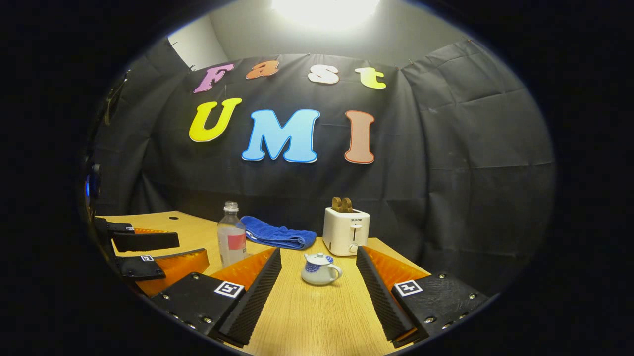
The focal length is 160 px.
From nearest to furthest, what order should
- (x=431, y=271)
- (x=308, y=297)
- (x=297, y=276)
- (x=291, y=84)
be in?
(x=308, y=297) → (x=297, y=276) → (x=431, y=271) → (x=291, y=84)

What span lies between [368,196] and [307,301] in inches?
23.91

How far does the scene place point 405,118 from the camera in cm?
73.8

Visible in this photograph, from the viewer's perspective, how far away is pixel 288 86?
735 mm

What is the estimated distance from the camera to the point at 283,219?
0.701 metres

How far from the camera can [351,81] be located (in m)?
0.773

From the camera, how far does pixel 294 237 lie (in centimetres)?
54.1

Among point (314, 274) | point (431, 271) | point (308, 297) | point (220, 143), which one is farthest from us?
point (220, 143)

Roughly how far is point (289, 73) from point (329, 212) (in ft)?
3.065

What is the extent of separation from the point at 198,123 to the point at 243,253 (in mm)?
825

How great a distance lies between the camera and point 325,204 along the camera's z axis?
71.6cm

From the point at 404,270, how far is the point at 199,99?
1.182 meters

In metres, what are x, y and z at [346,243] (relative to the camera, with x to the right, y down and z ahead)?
(0.095, 0.220, 0.466)

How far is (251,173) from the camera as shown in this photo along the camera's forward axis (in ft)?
2.243

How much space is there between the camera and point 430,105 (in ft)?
1.987

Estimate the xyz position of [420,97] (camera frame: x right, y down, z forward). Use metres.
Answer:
(0.628, -0.590, 0.672)

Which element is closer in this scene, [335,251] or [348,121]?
[335,251]

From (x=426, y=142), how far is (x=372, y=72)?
66.6cm

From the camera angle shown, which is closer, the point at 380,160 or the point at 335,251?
the point at 335,251

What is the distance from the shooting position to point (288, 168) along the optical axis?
695mm

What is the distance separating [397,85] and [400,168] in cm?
67.3

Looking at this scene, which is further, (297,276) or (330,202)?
(330,202)

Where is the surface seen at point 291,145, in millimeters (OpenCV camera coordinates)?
(-113, -194, 693)
